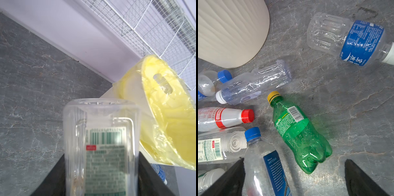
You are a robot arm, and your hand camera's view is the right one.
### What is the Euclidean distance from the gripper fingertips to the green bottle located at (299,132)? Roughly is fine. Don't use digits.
ten centimetres

